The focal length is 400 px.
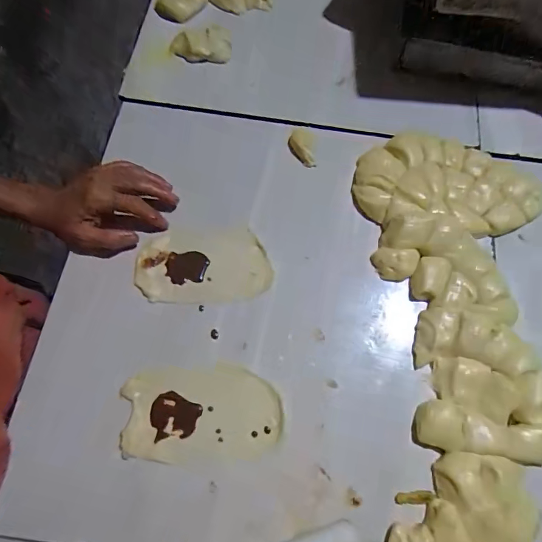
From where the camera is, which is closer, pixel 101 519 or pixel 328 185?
pixel 101 519

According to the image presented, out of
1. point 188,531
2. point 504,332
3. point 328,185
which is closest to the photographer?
point 188,531

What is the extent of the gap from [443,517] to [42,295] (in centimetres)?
44.9

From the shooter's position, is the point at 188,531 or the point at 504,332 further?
the point at 504,332

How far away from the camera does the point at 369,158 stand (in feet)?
1.687

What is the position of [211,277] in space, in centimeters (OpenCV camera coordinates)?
(-6.8, 0.7, 45.8)

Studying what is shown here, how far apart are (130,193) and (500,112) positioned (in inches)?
20.64

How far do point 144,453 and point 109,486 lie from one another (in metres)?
0.049

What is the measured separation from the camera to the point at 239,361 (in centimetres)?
43.3

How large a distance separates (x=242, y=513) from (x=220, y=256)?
0.261 m

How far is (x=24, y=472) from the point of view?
40.0 centimetres

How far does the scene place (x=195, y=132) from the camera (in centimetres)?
56.0

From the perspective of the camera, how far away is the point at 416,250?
0.461m

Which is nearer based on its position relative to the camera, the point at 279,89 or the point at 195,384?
the point at 195,384

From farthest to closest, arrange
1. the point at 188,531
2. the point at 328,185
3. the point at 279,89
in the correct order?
the point at 279,89 > the point at 328,185 > the point at 188,531

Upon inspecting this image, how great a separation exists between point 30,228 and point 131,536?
1.050 ft

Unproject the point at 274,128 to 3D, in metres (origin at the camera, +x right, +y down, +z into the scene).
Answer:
(0.005, -0.191, 0.530)

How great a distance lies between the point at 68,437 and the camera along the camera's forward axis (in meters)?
0.415

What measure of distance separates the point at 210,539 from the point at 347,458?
5.93 inches

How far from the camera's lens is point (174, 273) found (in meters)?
0.459

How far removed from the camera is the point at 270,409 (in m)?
0.415

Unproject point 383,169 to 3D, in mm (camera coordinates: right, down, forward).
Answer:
(144, -130, 504)

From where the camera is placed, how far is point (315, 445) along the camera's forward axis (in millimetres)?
424
